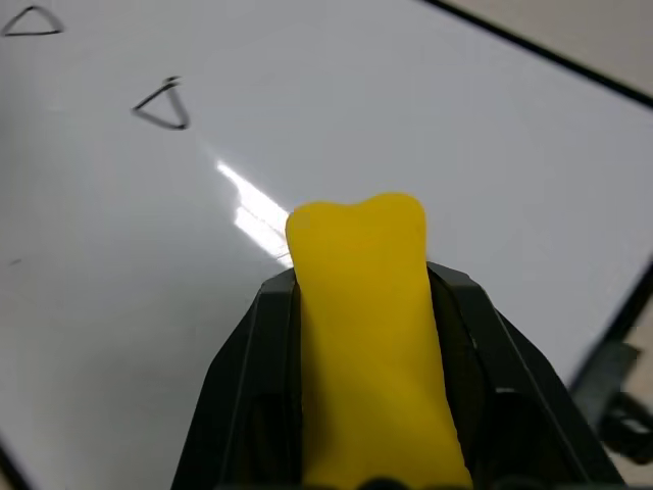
Looking at this photo, what's the depth of point 323,301? Answer in cm. Round it. Tell me briefly. Maybe 8 cm.
How far is point 170,69 from where the picture was taken? Answer in cm. Round it. Tell me briefly. I'd say 15 cm.
how far between point 170,69 and point 331,413
Answer in cm. Round it. Tell me briefly. About 13 cm, straight-line.
